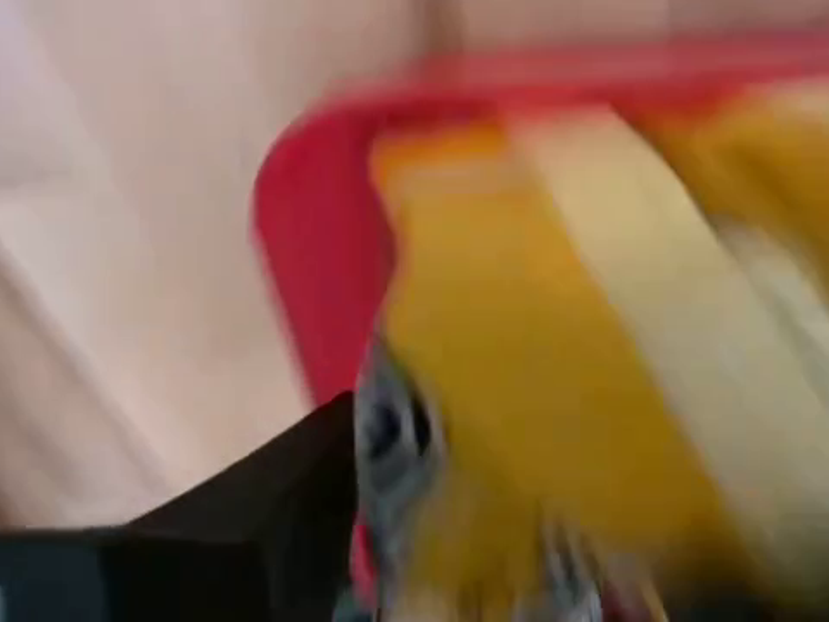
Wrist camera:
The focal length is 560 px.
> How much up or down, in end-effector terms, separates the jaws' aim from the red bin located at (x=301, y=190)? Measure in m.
It's 0.037 m up.
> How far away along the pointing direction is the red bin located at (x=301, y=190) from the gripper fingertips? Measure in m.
That'd be 0.039 m.
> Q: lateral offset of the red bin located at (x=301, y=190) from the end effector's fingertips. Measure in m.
Probably 0.043 m to the left.
